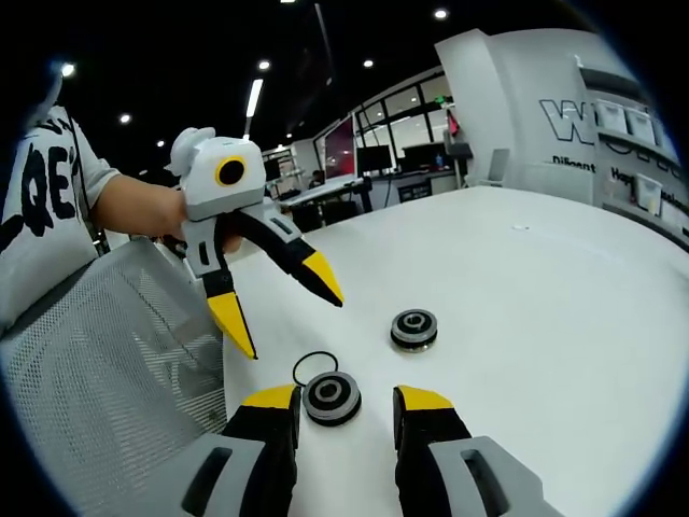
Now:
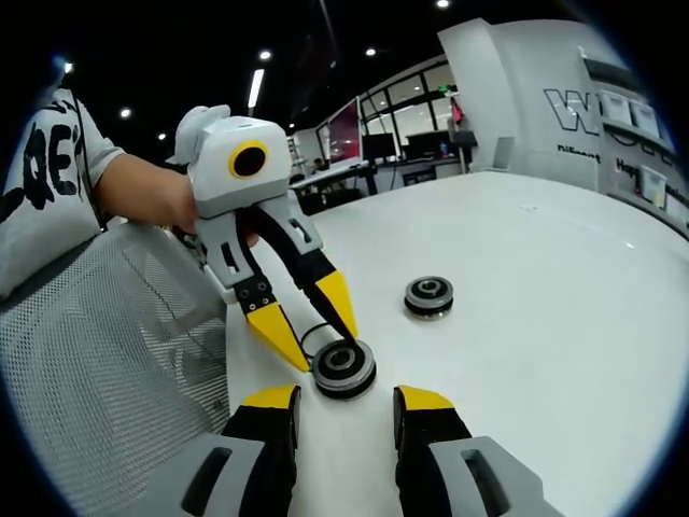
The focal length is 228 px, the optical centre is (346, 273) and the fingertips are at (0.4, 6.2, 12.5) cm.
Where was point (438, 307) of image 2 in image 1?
[423, 341]
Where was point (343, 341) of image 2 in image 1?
[331, 374]
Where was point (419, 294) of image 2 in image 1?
[404, 329]
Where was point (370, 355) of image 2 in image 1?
[355, 388]
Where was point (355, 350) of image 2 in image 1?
[342, 383]
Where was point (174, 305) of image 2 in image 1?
[169, 318]
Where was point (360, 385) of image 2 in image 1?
[347, 414]
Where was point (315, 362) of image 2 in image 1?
[306, 392]
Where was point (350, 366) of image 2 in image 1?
[337, 398]
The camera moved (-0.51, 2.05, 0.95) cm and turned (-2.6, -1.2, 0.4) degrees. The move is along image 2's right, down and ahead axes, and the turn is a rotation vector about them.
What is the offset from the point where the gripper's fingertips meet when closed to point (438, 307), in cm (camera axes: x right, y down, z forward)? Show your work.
Same point in image 1: (423, 341)
Lens distortion: too large to triangulate
Depth ≈ 16.7 cm
Right of the camera ≈ 7.2 cm
Down from the camera ≈ 2.7 cm
From the fingertips = (right, down, depth) - fingertips = (7.2, 2.7, 16.7) - (0.4, 6.2, 12.5) = (6.8, -3.5, 4.2) cm
Is that point where the fingertips would close? no
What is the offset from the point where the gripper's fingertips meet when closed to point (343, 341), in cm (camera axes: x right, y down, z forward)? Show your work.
Same point in image 1: (331, 374)
Lens distortion: too large to triangulate
Depth ≈ 15.2 cm
Right of the camera ≈ -0.2 cm
Down from the camera ≈ 4.7 cm
From the fingertips = (right, down, depth) - fingertips = (-0.2, 4.7, 15.2) - (0.4, 6.2, 12.5) = (-0.6, -1.5, 2.7) cm
Is that point where the fingertips would close? no
